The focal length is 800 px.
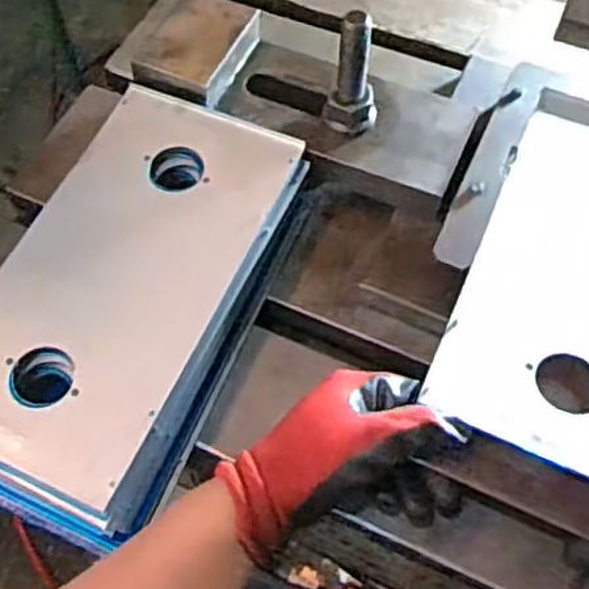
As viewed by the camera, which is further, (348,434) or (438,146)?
(438,146)

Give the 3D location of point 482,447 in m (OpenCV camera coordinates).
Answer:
(0.105, 0.086, 0.466)

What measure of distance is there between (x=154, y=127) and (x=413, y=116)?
0.195 m

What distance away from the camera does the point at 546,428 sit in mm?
468

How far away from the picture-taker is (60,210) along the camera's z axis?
1.773ft

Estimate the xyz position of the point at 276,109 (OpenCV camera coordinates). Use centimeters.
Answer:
(-1.4, -14.1, 59.9)

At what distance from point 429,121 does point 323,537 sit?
0.999 feet

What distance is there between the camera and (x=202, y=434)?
1.716 ft

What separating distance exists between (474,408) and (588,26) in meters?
0.224

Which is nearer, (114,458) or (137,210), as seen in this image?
(114,458)

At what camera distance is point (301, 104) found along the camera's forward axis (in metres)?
0.604

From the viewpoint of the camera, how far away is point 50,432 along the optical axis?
0.466 m

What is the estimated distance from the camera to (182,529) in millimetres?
436

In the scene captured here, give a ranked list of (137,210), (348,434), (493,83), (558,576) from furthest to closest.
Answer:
(493,83) > (137,210) > (558,576) > (348,434)

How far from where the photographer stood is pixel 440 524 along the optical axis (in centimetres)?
50.4

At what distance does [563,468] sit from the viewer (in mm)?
455

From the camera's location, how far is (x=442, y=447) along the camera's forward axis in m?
0.462

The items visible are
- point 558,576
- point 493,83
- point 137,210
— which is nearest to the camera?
point 558,576

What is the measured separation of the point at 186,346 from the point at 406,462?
146mm

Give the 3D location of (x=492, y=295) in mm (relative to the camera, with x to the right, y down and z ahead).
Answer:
(125, 0, 513)

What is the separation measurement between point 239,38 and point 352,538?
1.192ft

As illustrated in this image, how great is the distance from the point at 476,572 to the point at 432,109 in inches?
12.63

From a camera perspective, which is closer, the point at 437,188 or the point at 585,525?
the point at 585,525
